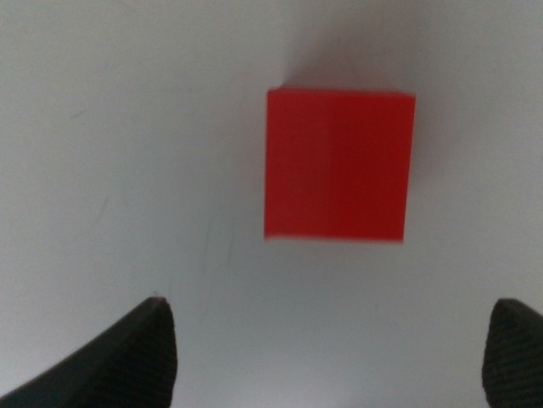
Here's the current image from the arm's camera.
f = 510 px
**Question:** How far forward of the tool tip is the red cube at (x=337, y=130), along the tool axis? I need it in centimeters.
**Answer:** around 6.1 cm

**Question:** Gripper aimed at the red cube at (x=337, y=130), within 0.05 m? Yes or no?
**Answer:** yes

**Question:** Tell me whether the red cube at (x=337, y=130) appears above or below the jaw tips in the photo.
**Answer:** above

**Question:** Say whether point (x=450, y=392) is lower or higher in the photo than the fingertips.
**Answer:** lower

